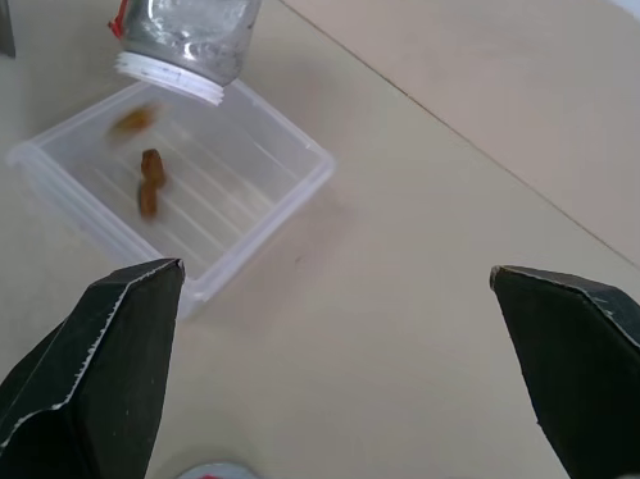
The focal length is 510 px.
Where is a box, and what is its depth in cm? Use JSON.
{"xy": [280, 200], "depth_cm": 27.3}
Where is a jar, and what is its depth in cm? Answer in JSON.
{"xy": [187, 10], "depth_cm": 18.6}
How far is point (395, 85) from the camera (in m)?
0.381
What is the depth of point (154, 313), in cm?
8.6
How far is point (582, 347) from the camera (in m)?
0.074
